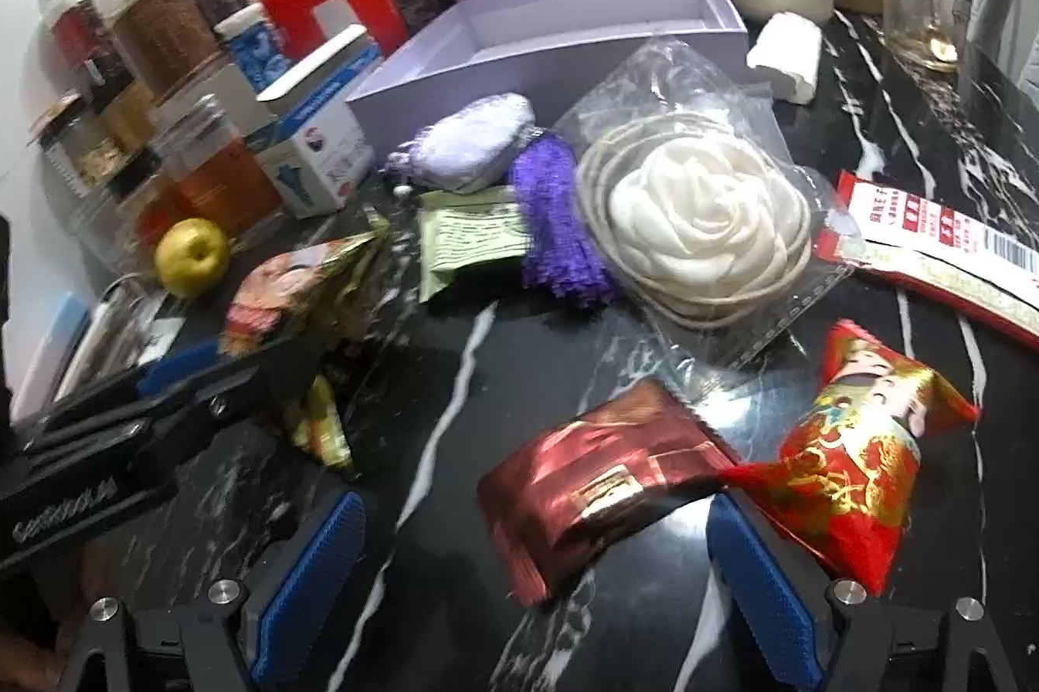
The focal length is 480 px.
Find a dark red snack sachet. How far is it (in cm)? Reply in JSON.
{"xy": [594, 479], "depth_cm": 11.9}
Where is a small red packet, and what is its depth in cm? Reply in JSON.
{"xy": [839, 483], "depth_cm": 8.4}
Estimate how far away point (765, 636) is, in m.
0.073
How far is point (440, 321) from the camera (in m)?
0.186
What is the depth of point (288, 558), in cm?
7.7
